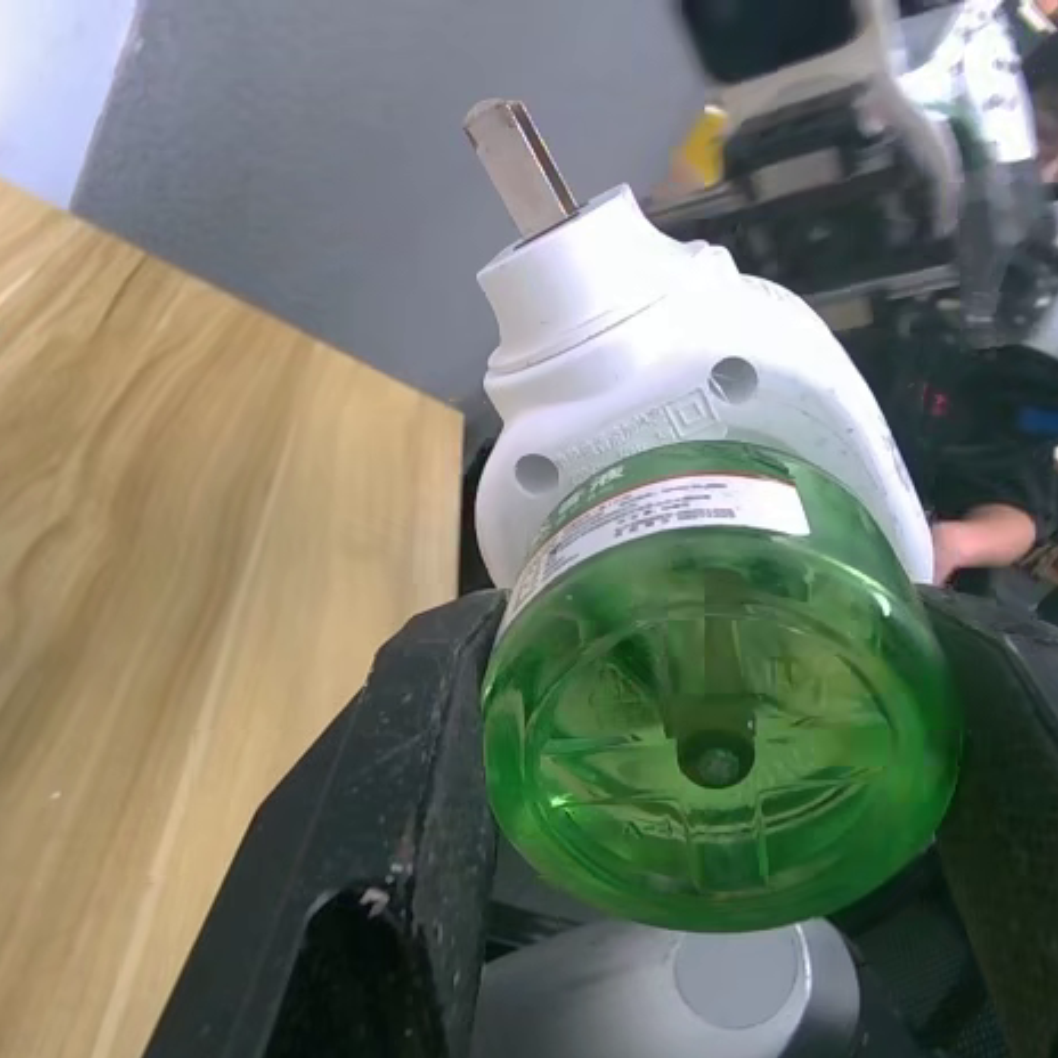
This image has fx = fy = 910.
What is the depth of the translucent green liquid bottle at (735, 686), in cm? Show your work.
Actual span ≈ 4.0 cm
Edge pixels: (484, 686), (947, 686)
Span in pixels = 947 - 484 = 463 px
Depth = focal length × actual span / span in pixels = 910 × 4.0 / 463 = 7.9 cm
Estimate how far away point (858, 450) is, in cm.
11.1
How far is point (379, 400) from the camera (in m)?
0.565
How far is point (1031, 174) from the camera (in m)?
0.205
